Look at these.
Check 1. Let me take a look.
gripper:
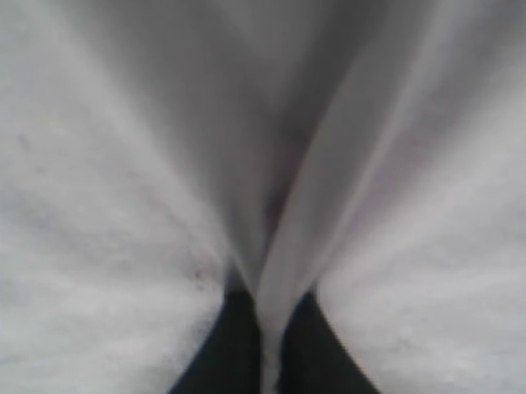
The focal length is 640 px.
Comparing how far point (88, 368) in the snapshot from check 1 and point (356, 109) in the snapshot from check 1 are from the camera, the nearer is point (356, 109) in the snapshot from check 1.
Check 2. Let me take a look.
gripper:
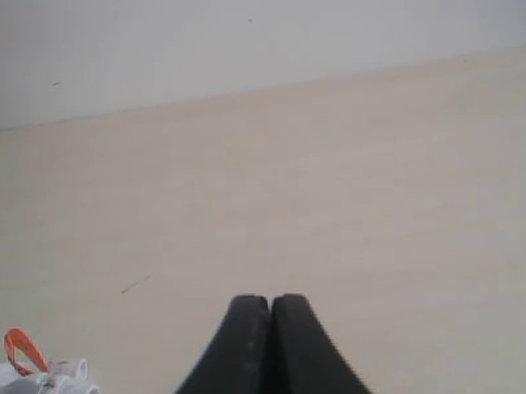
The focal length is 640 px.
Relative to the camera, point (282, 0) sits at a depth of 63 cm.
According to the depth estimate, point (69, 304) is 44 cm from the camera.
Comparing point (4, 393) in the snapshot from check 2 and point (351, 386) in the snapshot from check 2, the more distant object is point (4, 393) in the snapshot from check 2.
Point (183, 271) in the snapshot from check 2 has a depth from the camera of 46 cm.
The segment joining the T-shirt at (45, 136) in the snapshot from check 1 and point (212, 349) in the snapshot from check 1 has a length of 4 cm.
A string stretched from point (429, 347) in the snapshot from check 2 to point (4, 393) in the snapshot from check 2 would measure 23 cm.
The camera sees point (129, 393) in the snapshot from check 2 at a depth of 37 cm.
